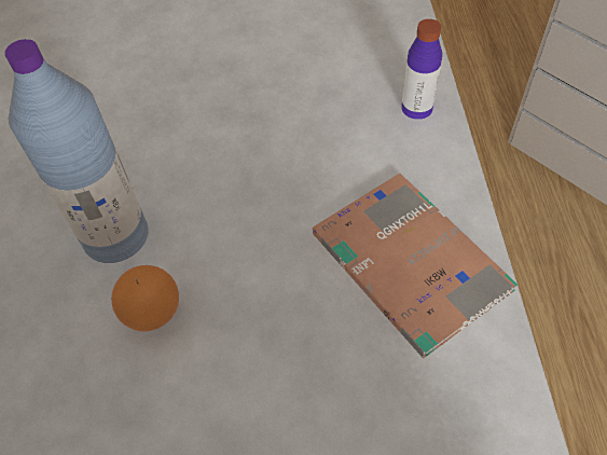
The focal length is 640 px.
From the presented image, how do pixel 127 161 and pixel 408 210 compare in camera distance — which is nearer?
pixel 408 210

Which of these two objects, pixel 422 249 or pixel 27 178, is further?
pixel 27 178

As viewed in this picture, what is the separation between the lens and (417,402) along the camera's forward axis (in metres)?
0.71

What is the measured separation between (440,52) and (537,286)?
112.4 cm

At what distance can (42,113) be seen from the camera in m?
0.61

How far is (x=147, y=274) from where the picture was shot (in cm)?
72.8

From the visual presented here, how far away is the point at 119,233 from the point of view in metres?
0.78

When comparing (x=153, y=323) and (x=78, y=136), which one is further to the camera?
(x=153, y=323)

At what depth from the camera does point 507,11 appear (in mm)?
2445

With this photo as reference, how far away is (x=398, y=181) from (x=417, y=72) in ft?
0.49

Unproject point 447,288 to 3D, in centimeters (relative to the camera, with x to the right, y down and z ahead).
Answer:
(17.0, 7.2, 76.5)

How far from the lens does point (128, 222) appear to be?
781mm

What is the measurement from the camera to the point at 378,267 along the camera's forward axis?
2.571ft

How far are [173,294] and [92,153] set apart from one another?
183 millimetres

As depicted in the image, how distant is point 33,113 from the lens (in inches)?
24.12

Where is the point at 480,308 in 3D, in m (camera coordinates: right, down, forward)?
(0.204, 0.094, 0.748)

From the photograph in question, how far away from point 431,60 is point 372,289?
1.035ft
